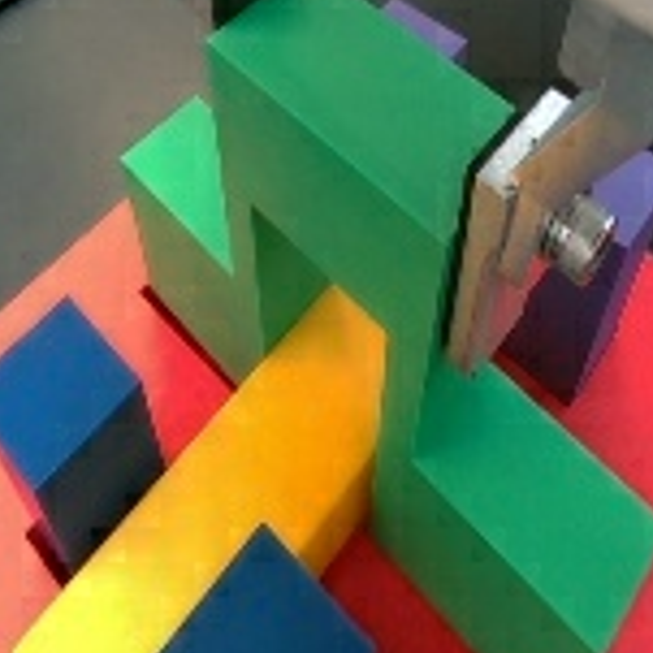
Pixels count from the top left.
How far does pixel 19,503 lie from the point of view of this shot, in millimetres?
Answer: ~200mm
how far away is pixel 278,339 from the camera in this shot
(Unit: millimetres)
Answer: ~195mm
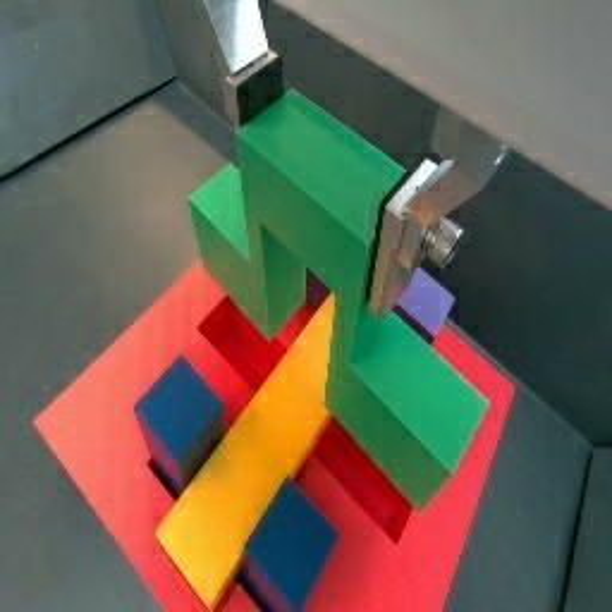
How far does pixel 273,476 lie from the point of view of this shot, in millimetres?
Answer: ~195mm
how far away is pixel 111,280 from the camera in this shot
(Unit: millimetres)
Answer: ~325mm
